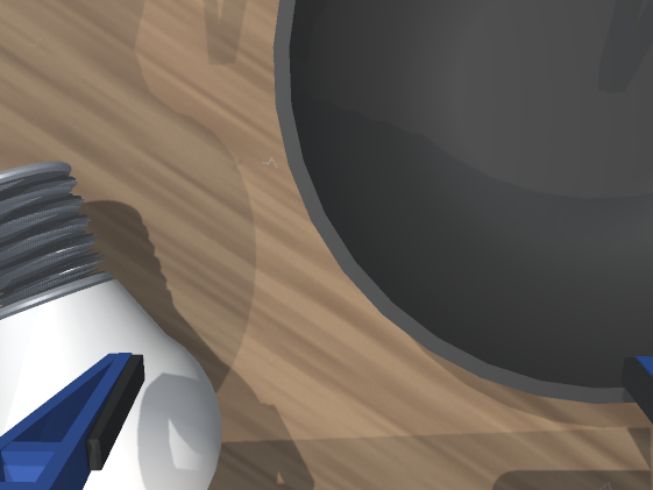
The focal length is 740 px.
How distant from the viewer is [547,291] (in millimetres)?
161

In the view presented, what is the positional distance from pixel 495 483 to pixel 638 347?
0.160ft

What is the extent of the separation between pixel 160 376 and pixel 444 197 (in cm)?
7.3

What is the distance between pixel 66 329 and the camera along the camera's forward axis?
0.445 feet

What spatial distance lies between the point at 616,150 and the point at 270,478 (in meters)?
0.111

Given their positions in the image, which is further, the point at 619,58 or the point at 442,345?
the point at 619,58

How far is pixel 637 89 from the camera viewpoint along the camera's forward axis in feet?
0.545

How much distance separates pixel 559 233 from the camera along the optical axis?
168mm

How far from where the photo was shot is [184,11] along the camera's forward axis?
0.560 feet

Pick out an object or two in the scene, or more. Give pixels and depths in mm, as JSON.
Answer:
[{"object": "bulb", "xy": [70, 339], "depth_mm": 135}, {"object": "bowl", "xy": [527, 144], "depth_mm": 167}]

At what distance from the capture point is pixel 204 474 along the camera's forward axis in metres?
0.143

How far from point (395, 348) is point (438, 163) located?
1.74 inches

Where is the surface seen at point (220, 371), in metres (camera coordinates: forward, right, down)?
(0.174, -0.025, 0.030)

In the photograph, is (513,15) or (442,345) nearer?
(442,345)

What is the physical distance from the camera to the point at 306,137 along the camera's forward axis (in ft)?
0.468

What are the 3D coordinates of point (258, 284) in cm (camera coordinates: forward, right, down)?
(17.3, -1.6, 0.9)

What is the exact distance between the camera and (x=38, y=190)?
0.471ft
